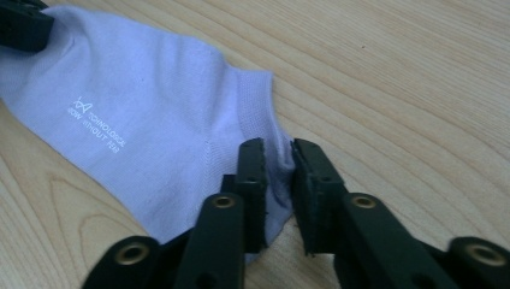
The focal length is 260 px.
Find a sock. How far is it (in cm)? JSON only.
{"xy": [134, 98], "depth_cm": 13.2}
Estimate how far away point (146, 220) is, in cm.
8.7
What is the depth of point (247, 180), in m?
0.073
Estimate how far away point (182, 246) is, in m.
0.062
